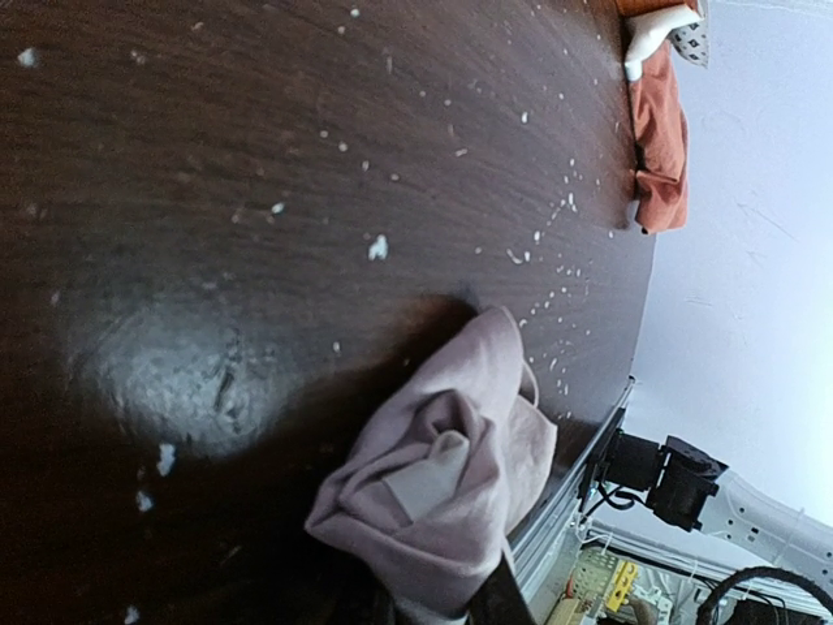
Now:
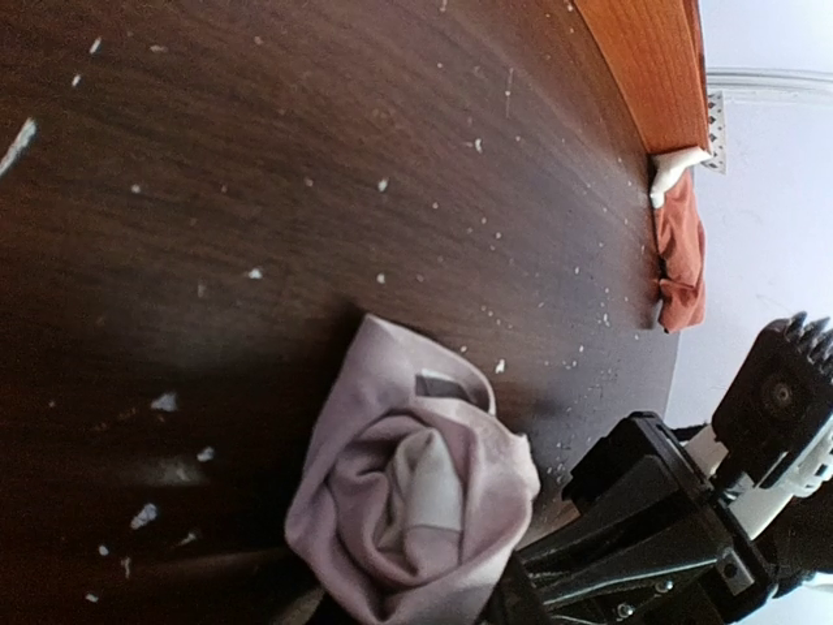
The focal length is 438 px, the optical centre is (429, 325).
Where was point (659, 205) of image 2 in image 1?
[635, 77]
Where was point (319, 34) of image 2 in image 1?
out of view
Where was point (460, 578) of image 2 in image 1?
moved
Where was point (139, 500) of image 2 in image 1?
on the gripper
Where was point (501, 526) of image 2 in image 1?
moved
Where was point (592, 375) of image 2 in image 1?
[556, 276]
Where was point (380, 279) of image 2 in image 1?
[26, 59]
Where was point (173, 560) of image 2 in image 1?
on the gripper
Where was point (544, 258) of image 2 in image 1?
[463, 79]
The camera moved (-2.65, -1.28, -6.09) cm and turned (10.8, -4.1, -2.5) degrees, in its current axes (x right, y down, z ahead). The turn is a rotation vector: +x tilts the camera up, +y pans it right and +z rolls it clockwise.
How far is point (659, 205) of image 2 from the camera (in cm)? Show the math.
Same point in image 1: (635, 77)
Lens distortion: too large to triangulate
Estimated depth ~ 30.4 cm
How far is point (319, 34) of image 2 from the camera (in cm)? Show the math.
Same point in image 1: out of view, so can't triangulate
Estimated depth ~ 6.9 cm
